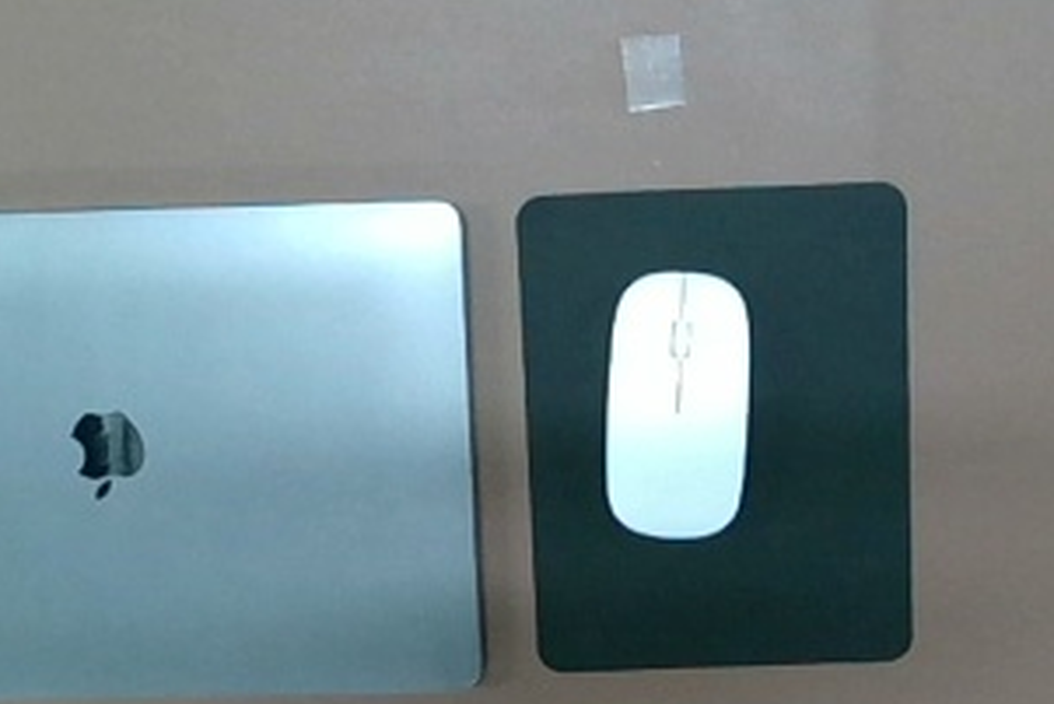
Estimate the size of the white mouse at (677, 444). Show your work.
Physical size ≈ 11.3 cm
Edge pixels: (677, 274), (677, 537)
Apparent size = 537 - 274 = 263 px
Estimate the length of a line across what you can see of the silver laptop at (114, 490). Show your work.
Physical size ≈ 21.0 cm
Edge pixels: (107, 210), (120, 694)
Apparent size = sqrt((120 - 107)^2 + (694 - 210)^2) = 484 px
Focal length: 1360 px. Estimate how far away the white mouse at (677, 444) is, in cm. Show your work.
Distance from the camera = focal length * physical size / apparent size = 1360 * 11.3 / 263 = 58.4 cm
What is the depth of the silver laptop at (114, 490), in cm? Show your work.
Distance from the camera = focal length * physical size / apparent size = 1360 * 21.0 / 484 = 59.0 cm
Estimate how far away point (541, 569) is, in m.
0.59
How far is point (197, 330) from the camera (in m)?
0.57
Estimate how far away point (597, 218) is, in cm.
57.0
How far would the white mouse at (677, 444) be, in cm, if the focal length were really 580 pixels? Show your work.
Distance from the camera = focal length * physical size / apparent size = 580 * 11.3 / 263 = 24.9 cm
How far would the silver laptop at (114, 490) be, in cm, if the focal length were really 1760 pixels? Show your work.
Distance from the camera = focal length * physical size / apparent size = 1760 * 21.0 / 484 = 76.4 cm
